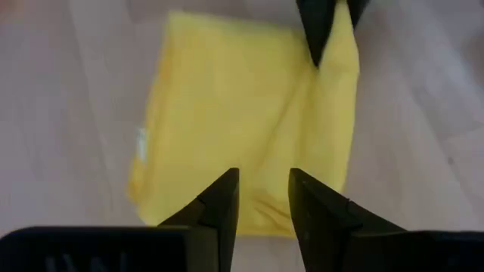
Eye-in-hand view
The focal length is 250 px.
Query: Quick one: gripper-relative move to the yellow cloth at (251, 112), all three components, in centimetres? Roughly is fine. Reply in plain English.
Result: Reaching the yellow cloth at (251, 112) means the fingers travel 1 cm to the left, 1 cm up and 8 cm forward.
